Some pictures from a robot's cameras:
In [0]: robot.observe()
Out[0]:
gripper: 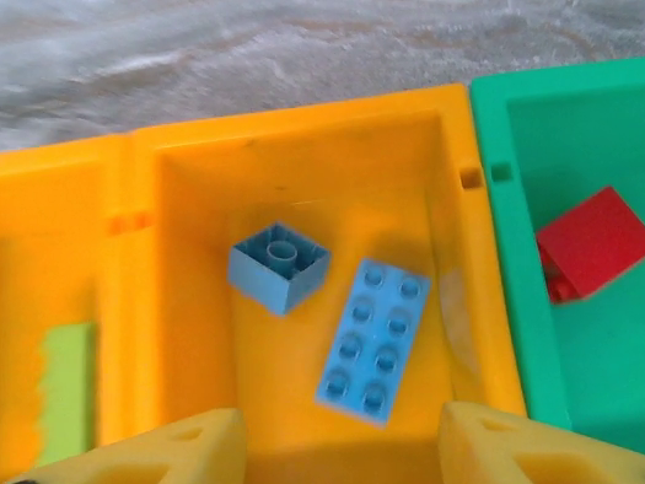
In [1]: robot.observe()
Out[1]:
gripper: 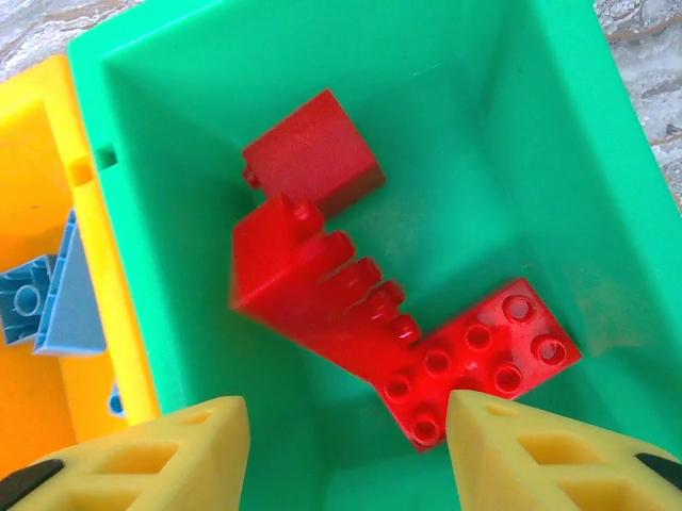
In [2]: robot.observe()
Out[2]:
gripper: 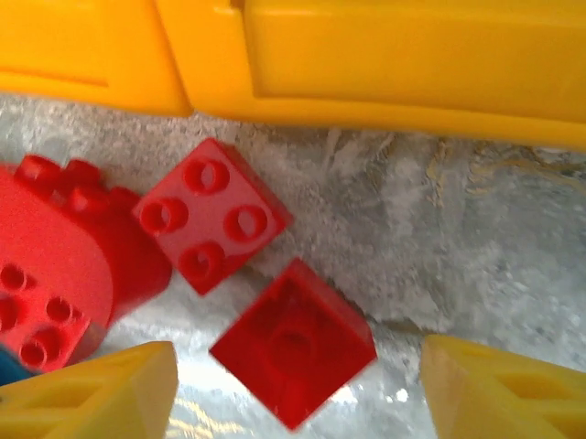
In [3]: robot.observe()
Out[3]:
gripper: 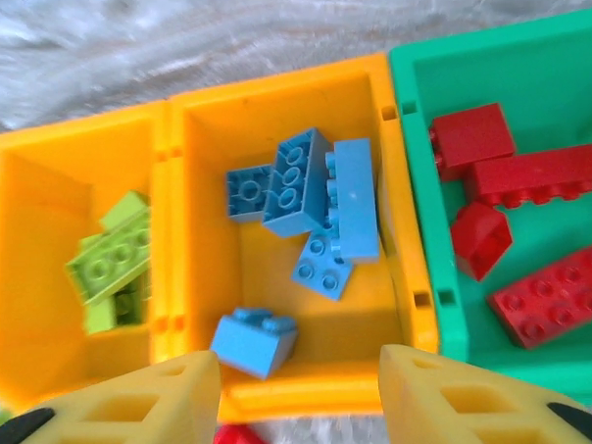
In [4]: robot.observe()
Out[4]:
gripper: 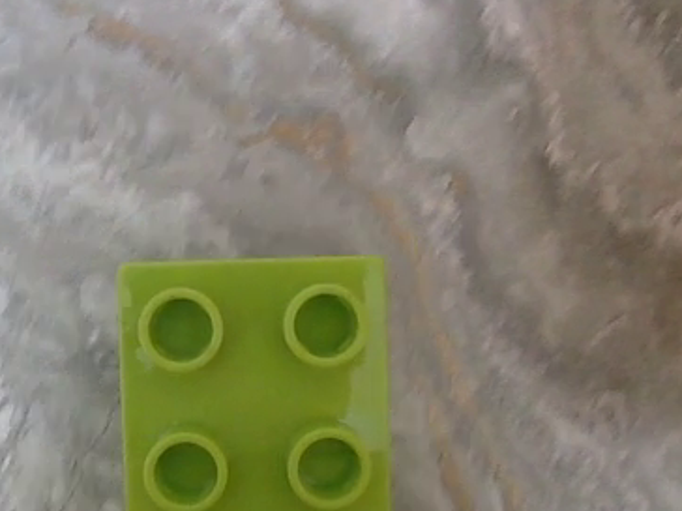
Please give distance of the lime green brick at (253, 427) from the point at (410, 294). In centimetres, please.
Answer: Approximately 2.9 centimeters.
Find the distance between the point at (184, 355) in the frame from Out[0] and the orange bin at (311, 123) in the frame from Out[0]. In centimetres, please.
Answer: ~9.3 centimeters
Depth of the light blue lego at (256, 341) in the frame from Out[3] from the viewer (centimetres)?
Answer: Close to 18.4 centimeters.
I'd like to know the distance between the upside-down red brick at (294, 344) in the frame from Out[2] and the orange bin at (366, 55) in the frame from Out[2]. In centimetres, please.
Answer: Around 6.9 centimeters, point to point.
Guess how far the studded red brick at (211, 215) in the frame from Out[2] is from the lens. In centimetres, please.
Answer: That's 9.4 centimeters.
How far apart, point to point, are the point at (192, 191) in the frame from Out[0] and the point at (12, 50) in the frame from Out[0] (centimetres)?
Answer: ~18.6 centimeters
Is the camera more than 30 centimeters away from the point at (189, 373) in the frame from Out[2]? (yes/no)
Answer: No
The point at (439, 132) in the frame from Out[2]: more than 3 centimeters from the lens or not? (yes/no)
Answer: Yes
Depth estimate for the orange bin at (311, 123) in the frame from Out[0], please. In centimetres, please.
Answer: 16.5 centimeters, roughly.
